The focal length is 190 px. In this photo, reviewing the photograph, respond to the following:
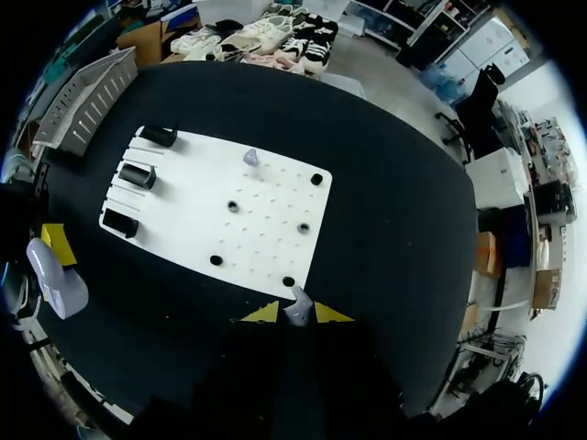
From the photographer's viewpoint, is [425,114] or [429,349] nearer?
[429,349]

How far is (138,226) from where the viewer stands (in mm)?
178

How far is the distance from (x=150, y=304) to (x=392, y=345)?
1.113ft

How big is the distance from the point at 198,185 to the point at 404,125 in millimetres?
362

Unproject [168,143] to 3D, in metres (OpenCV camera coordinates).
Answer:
(-0.160, -0.108, 0.183)

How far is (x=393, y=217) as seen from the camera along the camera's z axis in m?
0.253

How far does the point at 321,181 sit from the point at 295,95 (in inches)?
6.28

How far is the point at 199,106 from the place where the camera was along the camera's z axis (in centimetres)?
21.8

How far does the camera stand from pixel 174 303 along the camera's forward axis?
0.184m

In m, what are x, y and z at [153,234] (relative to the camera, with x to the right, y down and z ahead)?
(-0.169, 0.005, 0.182)

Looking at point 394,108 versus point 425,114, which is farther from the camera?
point 425,114

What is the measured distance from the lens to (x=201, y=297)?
19.2 cm

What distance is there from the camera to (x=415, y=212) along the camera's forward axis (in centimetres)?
26.3

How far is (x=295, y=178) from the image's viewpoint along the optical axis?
0.729ft

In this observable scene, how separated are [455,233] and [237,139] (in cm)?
40.7

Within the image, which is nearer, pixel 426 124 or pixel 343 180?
pixel 343 180

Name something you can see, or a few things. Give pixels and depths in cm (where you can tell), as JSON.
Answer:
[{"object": "board", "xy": [183, 215], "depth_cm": 19.2}, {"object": "small lavender earbud", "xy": [297, 306]}]

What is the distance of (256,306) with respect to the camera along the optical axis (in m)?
0.204
